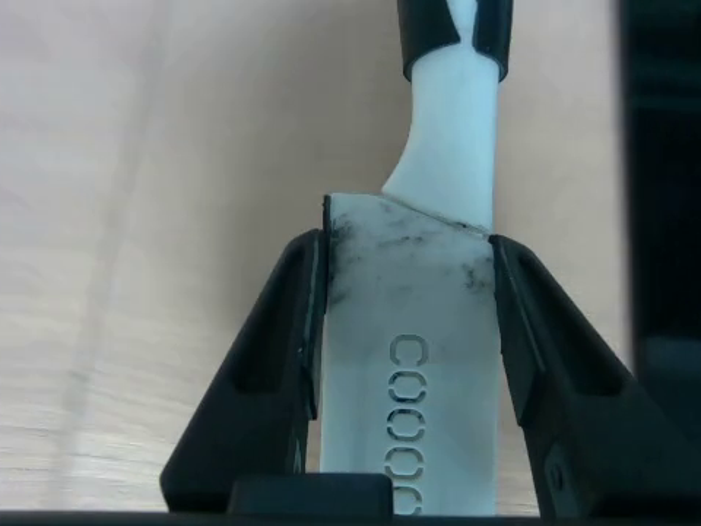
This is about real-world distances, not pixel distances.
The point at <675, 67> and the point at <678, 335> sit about 5 inches from each other.
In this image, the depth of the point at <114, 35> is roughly 9 inches.
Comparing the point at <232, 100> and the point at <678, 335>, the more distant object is the point at <232, 100>.
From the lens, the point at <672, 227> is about 8 inches away.
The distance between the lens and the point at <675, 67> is 8 inches.
